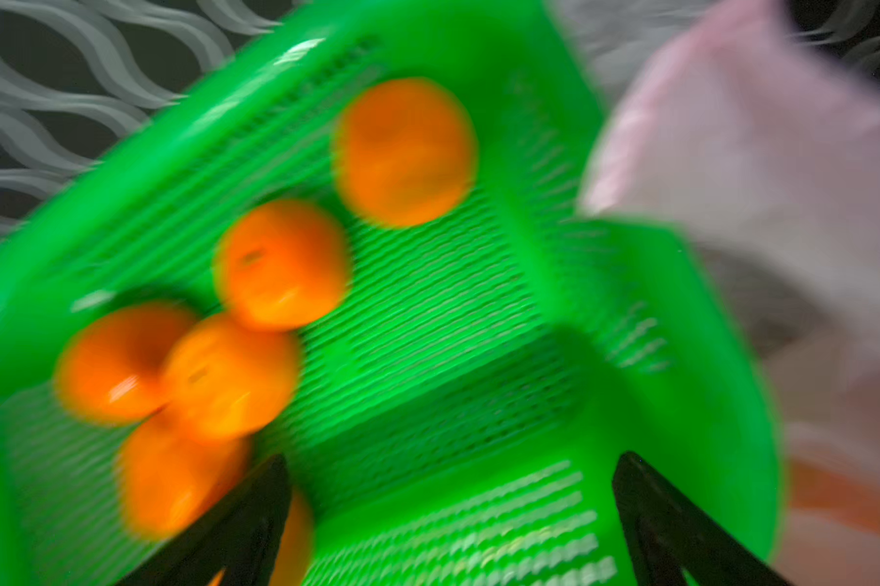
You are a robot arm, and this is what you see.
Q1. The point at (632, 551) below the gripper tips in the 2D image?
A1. yes

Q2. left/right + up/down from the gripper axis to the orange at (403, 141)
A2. left 2.7 centimetres, up 7.6 centimetres

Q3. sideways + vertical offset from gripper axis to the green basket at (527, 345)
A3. right 4.3 centimetres, down 3.4 centimetres

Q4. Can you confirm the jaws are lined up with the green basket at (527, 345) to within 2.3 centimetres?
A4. no

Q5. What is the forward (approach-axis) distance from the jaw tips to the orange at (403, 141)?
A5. 10.6 centimetres

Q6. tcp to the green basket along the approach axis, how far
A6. 10.7 centimetres

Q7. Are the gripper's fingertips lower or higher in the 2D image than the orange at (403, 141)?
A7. lower

